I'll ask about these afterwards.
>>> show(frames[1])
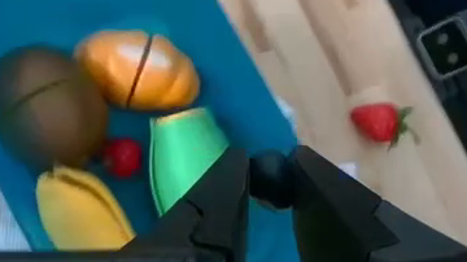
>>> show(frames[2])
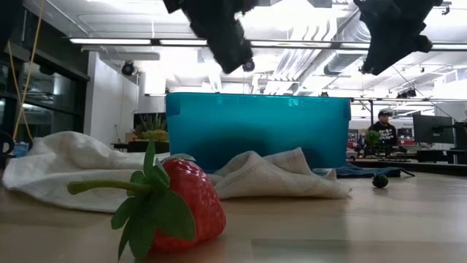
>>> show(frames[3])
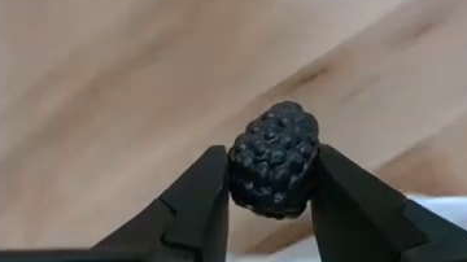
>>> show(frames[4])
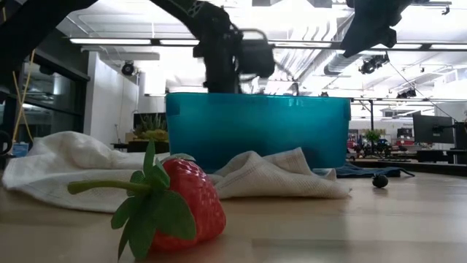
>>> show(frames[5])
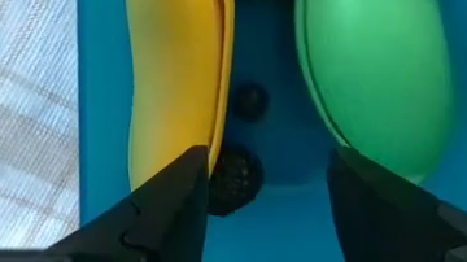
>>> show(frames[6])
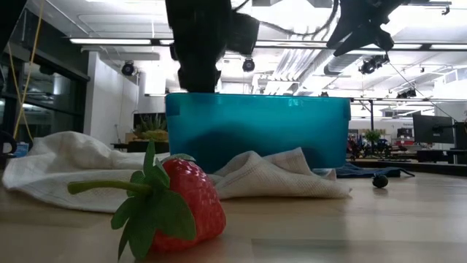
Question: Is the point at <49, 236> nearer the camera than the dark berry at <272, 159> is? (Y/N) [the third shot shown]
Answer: N.

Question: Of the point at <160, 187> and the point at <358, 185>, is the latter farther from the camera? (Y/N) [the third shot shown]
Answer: N.

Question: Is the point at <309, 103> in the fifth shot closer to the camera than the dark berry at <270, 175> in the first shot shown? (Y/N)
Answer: N.

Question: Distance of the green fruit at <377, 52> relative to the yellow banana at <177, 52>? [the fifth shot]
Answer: Roughly 6.0 centimetres.

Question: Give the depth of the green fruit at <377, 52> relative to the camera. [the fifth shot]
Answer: Roughly 12.4 centimetres.

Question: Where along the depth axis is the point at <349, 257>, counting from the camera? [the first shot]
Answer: Roughly 6.8 centimetres.

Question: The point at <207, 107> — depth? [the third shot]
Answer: Roughly 12.8 centimetres.

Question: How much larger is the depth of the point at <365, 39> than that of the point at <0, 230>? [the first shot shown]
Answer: Roughly 15.0 centimetres.

